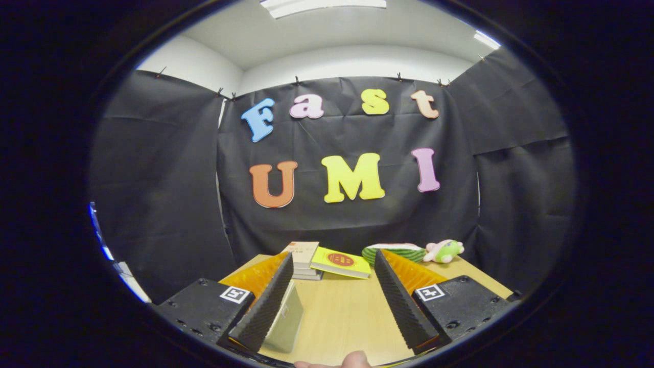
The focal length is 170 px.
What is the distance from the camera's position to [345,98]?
1006 millimetres

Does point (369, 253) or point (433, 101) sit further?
point (433, 101)

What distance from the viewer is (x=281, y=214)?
101.6cm

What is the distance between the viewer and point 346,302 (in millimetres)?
469

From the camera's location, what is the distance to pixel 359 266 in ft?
2.218

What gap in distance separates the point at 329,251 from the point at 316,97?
1.147 m

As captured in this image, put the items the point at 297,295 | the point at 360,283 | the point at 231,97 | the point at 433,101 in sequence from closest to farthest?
the point at 297,295 < the point at 360,283 < the point at 433,101 < the point at 231,97

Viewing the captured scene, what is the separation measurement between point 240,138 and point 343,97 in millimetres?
825

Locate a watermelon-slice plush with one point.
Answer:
[393,250]

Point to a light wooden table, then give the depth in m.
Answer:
[342,311], 0.417 m

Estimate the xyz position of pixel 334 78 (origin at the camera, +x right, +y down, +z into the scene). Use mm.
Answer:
(14, -977, 1011)

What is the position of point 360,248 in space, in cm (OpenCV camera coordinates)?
(17.3, 41.1, 97.6)

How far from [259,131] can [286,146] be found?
276 millimetres

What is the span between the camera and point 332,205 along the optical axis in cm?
100.2

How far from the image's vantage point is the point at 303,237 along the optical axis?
3.270ft

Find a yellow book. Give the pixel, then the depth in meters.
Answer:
[341,262], 0.686 meters

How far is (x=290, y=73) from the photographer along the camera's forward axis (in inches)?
44.87

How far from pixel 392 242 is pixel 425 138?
2.690 ft

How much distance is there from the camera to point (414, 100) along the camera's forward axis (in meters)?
0.955

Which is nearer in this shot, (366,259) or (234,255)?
(366,259)
